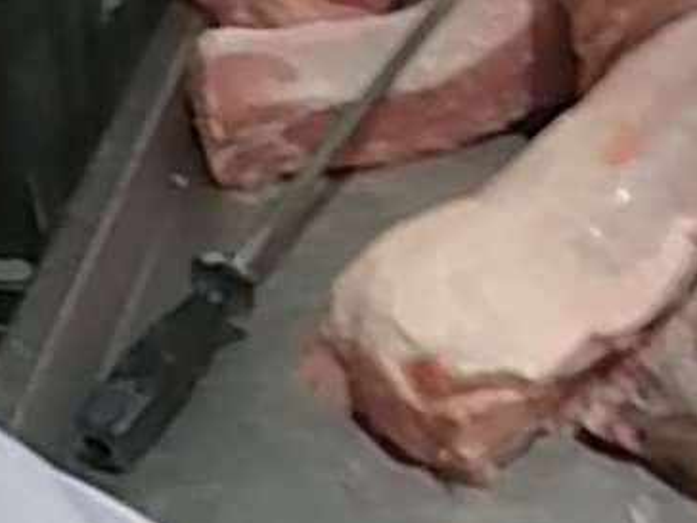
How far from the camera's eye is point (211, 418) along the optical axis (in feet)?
2.502

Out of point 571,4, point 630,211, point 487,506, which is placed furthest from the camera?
point 571,4

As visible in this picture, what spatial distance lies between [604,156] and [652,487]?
186 mm

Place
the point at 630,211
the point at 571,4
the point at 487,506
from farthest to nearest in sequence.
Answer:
the point at 571,4, the point at 630,211, the point at 487,506

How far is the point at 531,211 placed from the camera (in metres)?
0.808

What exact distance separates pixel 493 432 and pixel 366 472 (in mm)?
64

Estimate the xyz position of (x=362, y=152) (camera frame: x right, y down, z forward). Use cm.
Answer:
(0.9, -6.6, 91.7)

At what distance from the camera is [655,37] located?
865 mm

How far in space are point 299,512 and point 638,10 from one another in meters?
0.358

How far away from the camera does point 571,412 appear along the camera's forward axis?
29.89 inches

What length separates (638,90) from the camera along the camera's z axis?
2.751 ft

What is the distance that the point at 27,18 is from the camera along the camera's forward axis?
2.813 ft

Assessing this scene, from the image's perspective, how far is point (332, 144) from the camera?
89.7 cm

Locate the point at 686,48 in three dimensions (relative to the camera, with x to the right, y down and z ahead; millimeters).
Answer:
(191, -120, 850)

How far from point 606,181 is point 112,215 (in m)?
0.288

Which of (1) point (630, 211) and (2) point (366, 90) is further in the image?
(2) point (366, 90)

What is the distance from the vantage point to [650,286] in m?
0.784

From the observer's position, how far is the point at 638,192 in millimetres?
809

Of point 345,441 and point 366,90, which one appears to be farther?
point 366,90

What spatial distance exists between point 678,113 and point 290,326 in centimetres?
24.0

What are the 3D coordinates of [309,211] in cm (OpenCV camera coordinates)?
(-2.3, -3.0, 90.4)

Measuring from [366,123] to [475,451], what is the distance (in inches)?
10.25

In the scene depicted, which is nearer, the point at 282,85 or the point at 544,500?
the point at 544,500
